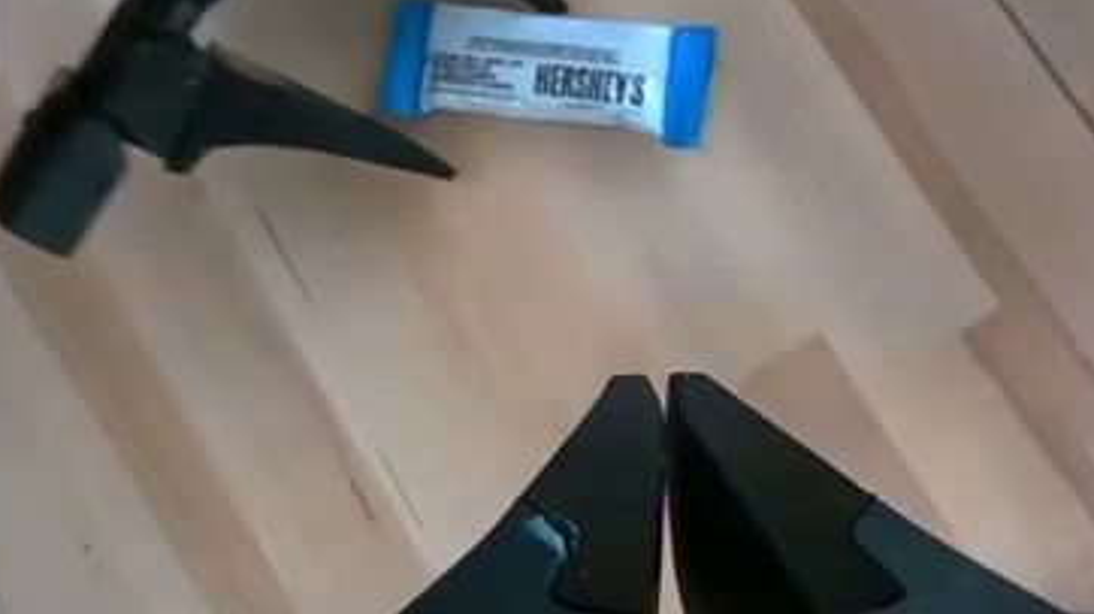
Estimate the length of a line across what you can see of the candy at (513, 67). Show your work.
Real span ≈ 9.1 cm
Opposite edges: (392, 54), (707, 88)
Span in the image = sqrt((707 - 392)^2 + (88 - 54)^2) = 317 px
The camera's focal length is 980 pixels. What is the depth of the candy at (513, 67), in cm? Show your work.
Depth = focal length * real span / span in the image = 980 * 9.1 / 317 = 28.1 cm
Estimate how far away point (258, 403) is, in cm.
30.2
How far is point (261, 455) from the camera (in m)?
0.302
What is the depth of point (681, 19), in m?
0.278
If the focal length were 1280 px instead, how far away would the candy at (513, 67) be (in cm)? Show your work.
Depth = focal length * real span / span in the image = 1280 * 9.1 / 317 = 36.7 cm
